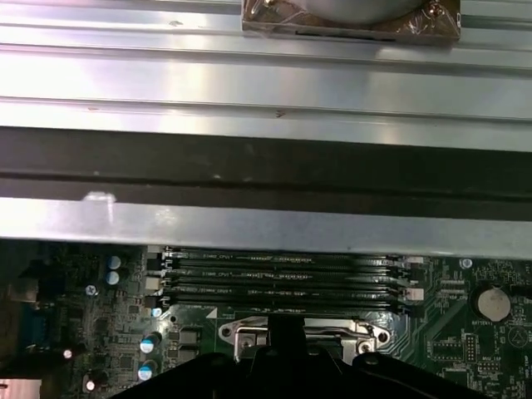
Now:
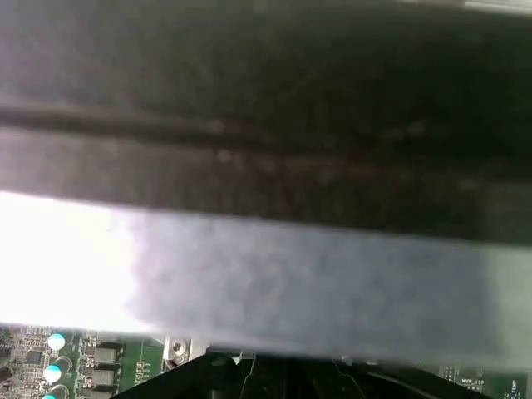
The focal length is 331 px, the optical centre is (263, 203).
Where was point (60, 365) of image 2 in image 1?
[149, 366]
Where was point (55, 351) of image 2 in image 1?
[143, 355]
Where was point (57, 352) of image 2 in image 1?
[145, 356]
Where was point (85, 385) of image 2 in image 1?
hidden
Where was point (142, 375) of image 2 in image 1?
hidden
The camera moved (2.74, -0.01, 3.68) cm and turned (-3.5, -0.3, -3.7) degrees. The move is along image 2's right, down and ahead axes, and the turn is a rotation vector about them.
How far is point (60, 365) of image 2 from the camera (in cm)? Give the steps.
Match in image 1: (149, 366)
Lens distortion: small
Without the rotation = (149, 366) rotated by (3.5, 0.3, 3.7) degrees = (145, 334)
Shift in x = 145 - 60 = 85 px
Pixels from centre = 145 - 263 = -118 px
Depth = (focal length · move right - pixels from centre · move ahead) / shift = (331 · 2.74 - (-118) · 3.68) / 85 = (906.94 - (-434.24)) / 85 = 1341.18 / 85 = 15.8 cm
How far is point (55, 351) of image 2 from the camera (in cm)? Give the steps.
Match in image 1: (143, 355)
Lens distortion: small
Without the rotation = (143, 355) rotated by (3.5, 0.3, 3.7) degrees = (139, 323)
Shift in x = 139 - 55 = 84 px
Pixels from centre = 139 - 263 = -124 px
Depth = (focal length · move right - pixels from centre · move ahead) / shift = (331 · 2.74 - (-124) · 3.68) / 84 = (906.94 - (-456.32)) / 84 = 1363.26 / 84 = 16.2 cm
